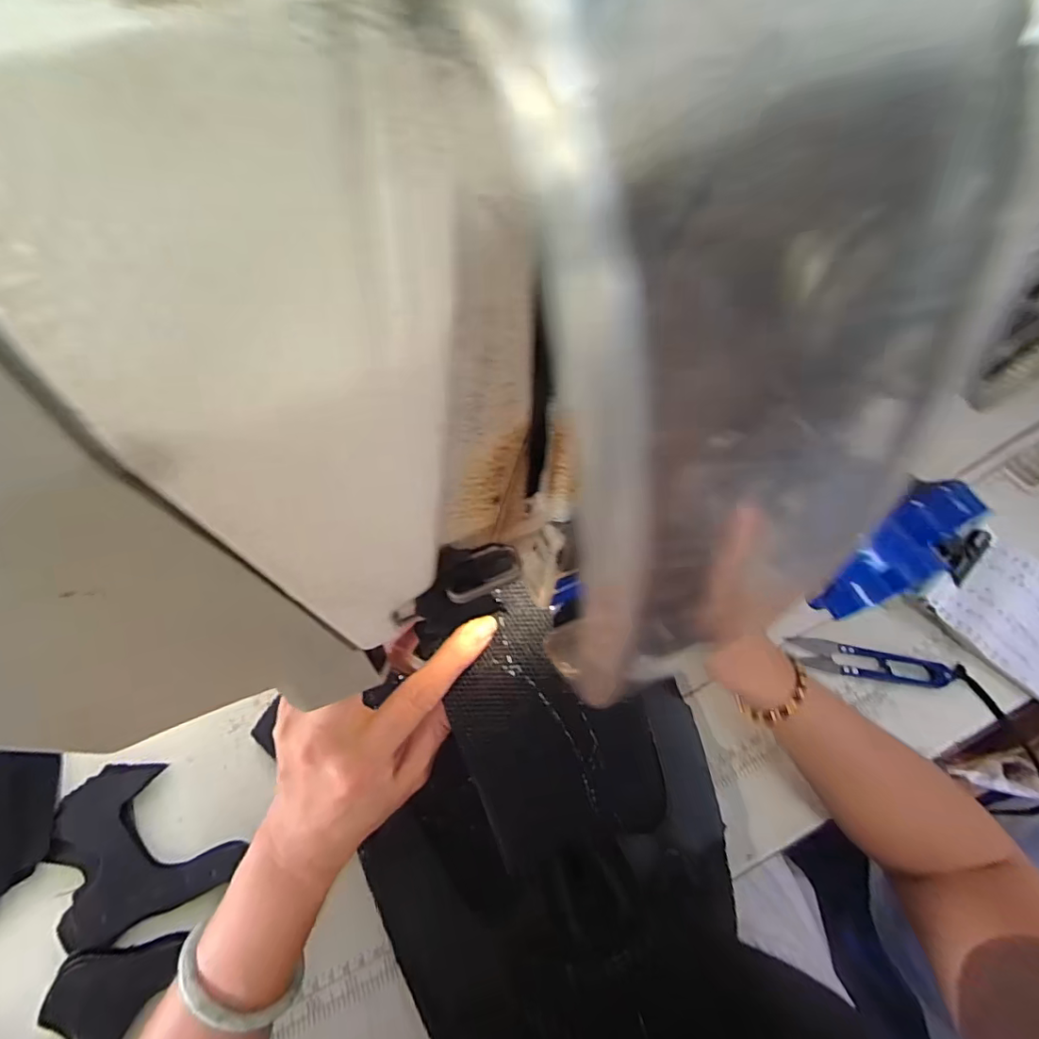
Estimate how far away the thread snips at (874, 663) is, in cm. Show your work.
Edge pixels: (784, 644), (963, 679)
Actual size ≈ 14.6 cm
Size in the image = √((963 − 784)² + (679 − 644)²) = 182 px
Focal length ≈ 530 px
Depth = focal length × actual size / size in the image = 530 × 14.6 / 182 = 42.5 cm
